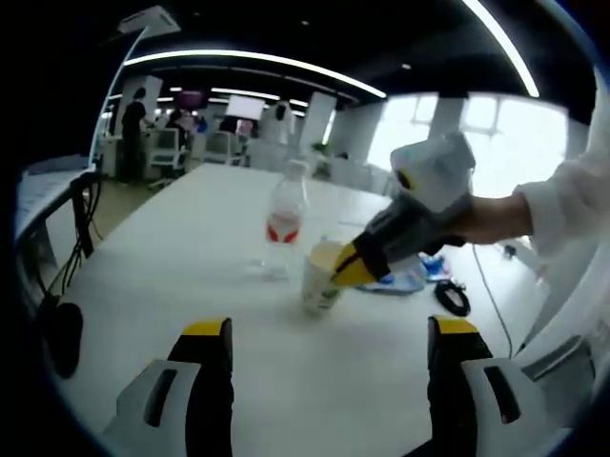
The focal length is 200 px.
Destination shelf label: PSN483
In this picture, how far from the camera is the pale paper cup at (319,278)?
227 millimeters
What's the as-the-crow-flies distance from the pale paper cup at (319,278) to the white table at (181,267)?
214 millimeters
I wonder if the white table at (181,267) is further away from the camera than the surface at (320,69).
No
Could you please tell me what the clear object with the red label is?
It is a transparent plastic bottle.
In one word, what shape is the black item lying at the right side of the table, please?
Ring
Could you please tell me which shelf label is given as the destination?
The destination shelf label is PSN483.
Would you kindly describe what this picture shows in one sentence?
In an office, a person's hand holds a grey and black gripper with yellow tips at a paper cup on a white table, near a clear bottle, with another gripper's two fingers in the foreground.
